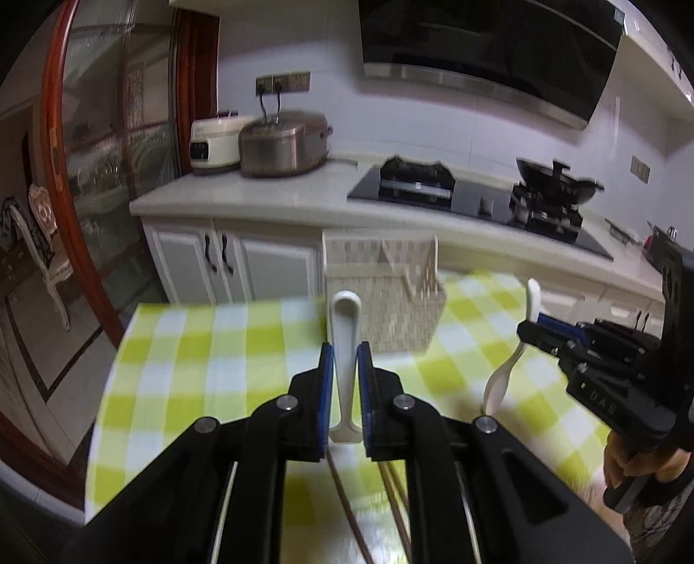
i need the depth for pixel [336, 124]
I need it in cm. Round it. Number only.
96
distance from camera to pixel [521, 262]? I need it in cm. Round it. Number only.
52
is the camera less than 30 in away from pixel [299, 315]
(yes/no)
Yes.
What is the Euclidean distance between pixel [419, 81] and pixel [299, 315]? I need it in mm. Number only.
976
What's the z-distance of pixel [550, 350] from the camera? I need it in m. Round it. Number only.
0.14
